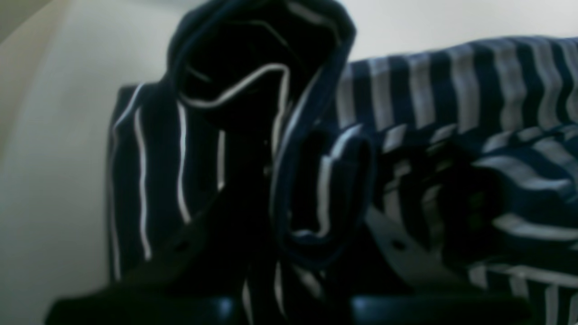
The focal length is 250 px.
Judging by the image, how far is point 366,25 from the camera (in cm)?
20.0

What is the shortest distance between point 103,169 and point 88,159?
0.055 ft

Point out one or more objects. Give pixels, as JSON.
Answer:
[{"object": "t-shirt", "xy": [289, 181]}]

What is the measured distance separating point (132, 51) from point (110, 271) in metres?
0.168

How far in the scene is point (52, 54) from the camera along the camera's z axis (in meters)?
0.204

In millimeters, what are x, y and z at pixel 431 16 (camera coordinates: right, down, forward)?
(113, -123, 200)

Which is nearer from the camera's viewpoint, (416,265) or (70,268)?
(416,265)

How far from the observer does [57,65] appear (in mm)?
201

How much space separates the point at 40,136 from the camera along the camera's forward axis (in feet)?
0.625

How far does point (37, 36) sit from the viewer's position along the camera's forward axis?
209 millimetres

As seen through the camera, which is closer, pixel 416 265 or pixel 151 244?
pixel 416 265

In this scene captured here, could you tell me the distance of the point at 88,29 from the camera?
0.205m

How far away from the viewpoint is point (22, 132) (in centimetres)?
19.3

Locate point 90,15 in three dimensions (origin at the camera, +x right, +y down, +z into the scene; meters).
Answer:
(-0.174, -0.129, 0.207)

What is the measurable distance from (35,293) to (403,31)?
336mm

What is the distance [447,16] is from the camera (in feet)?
0.655

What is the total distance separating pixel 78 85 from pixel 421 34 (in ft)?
0.916
